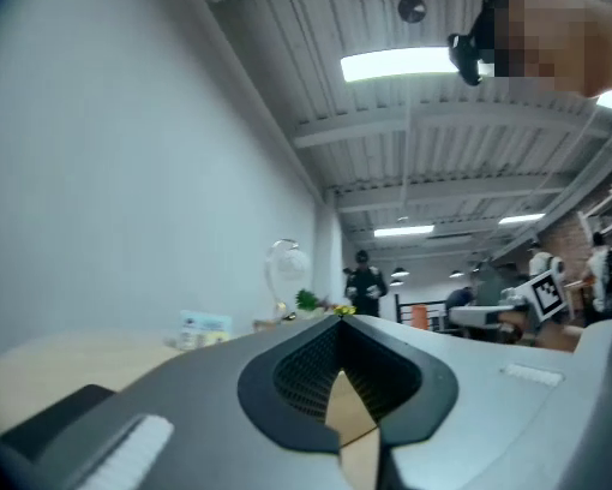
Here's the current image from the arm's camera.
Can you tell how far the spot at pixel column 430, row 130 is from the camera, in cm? Roughly 158.6 cm.
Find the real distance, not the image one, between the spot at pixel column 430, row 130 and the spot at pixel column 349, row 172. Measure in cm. Roughly 126.4 cm.
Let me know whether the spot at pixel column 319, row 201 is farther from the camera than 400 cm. No.
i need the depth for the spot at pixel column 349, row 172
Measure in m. Roughly 2.539 m.
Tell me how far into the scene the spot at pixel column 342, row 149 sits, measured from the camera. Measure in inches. Roughly 84.8 in.
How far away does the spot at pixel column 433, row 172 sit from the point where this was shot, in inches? Roughly 86.1 in.
